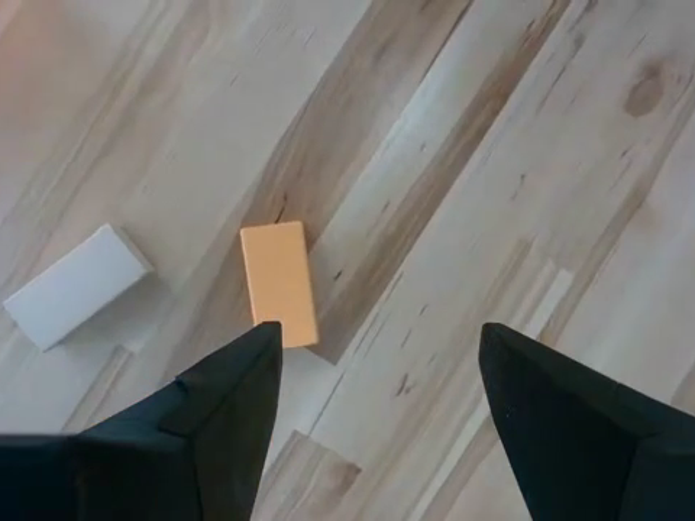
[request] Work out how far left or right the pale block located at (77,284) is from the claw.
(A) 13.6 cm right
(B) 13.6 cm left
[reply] B
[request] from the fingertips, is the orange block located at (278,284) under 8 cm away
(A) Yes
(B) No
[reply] B
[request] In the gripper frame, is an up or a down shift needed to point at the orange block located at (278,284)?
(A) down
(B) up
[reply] A
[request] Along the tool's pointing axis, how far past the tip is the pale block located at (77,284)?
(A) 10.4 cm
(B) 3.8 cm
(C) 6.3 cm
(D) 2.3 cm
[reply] A
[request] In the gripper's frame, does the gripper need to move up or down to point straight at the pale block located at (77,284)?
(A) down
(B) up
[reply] A
